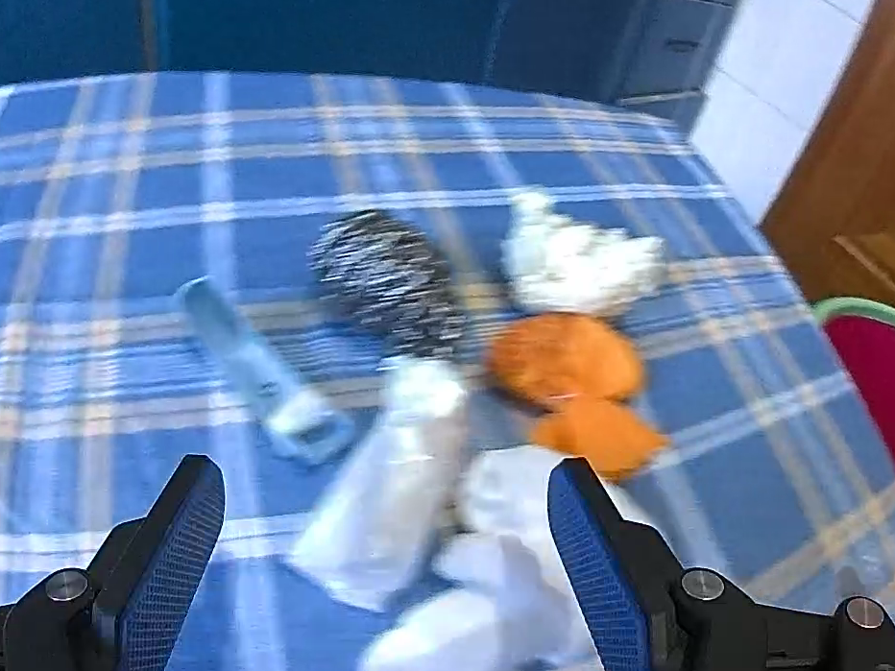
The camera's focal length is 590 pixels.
<question>If the photo were cut vertically halfway between the metal scourer and the white wad, would the white wad be on the right or left piece?</question>
<answer>right</answer>
<question>Putting the metal scourer into the spot the white wad currently occupies means moving it which way in the image, right or left?</question>
<answer>right</answer>
<question>If someone accidentally deleted half the image and the pale blue peeler vanished, which half went, left or right?</question>
<answer>left</answer>
